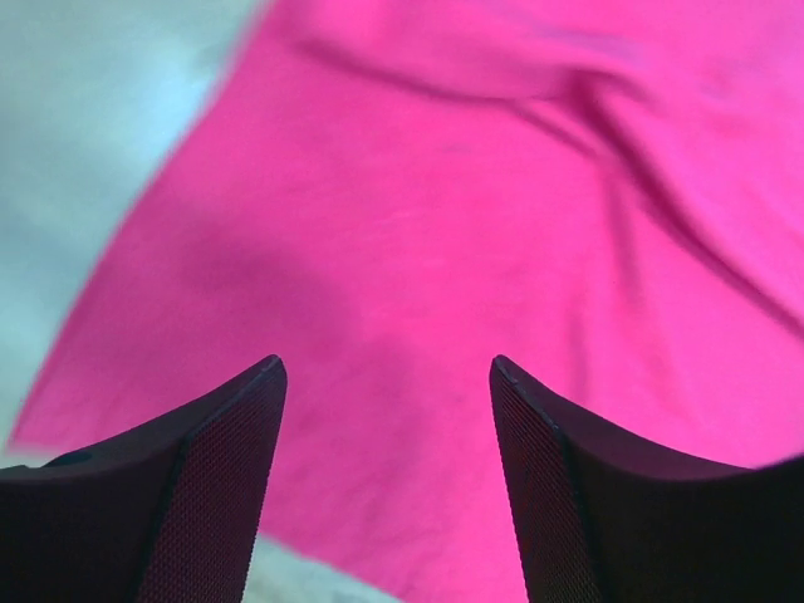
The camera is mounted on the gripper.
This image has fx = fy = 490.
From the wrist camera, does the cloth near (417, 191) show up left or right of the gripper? right
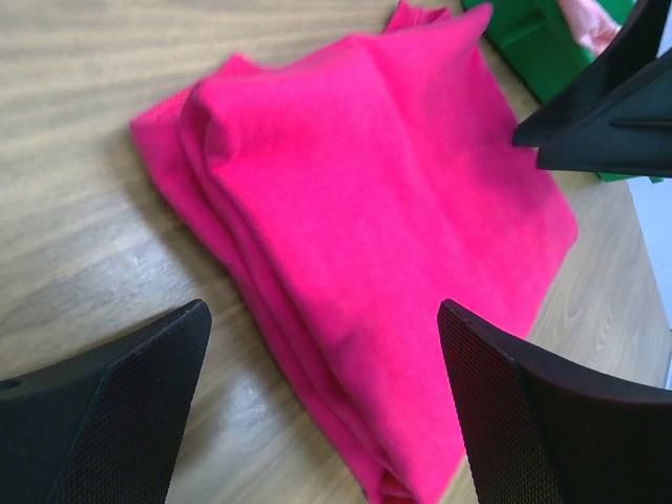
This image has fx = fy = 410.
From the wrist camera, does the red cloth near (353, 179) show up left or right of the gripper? right
